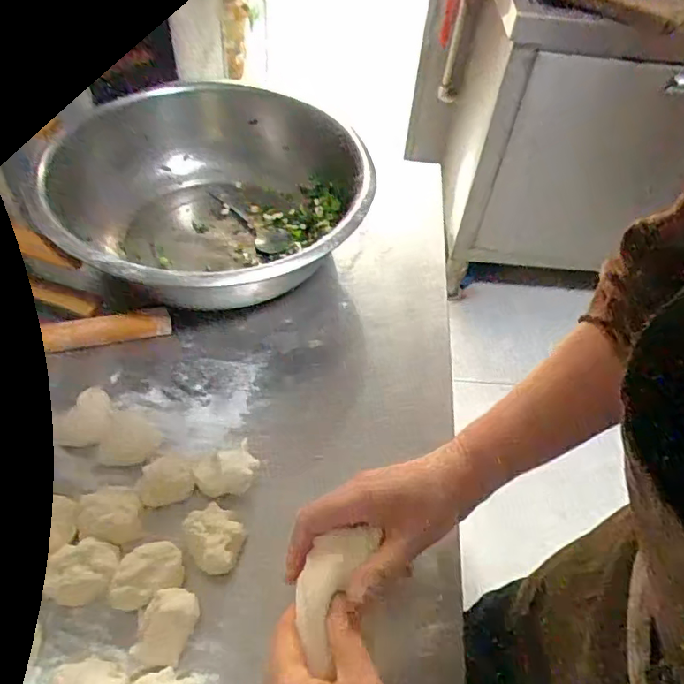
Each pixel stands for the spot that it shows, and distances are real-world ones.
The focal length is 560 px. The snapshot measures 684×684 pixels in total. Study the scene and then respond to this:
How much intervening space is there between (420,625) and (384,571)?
0.364 ft

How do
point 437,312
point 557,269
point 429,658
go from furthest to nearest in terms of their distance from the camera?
point 557,269
point 437,312
point 429,658

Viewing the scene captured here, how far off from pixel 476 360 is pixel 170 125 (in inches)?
52.13

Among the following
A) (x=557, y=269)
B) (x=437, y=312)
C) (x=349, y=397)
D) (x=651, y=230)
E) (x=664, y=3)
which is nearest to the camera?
(x=651, y=230)

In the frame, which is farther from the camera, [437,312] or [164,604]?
[437,312]

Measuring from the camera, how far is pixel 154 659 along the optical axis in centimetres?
37.5

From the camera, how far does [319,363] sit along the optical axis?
55.3 cm

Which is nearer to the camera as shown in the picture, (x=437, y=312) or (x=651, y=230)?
(x=651, y=230)

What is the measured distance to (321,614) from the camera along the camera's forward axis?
31.6cm

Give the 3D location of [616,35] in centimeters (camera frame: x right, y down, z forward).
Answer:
(54.0, -60.2, 109.4)

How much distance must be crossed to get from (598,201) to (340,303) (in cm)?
117.0

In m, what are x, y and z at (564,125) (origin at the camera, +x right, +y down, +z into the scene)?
(0.498, -0.486, 1.245)

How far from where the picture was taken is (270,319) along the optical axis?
57.3 centimetres

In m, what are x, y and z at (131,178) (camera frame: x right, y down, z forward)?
(-0.247, -0.191, 0.653)

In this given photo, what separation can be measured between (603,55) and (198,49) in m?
0.84

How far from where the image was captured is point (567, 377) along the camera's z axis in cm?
36.0

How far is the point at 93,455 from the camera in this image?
46.3 cm

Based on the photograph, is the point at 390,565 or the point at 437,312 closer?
the point at 390,565

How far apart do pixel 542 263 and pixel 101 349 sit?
1.38 meters

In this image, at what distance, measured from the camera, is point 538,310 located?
1736mm

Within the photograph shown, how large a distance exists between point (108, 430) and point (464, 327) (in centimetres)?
139.1

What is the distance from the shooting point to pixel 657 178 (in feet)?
4.79

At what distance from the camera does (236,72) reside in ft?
7.29
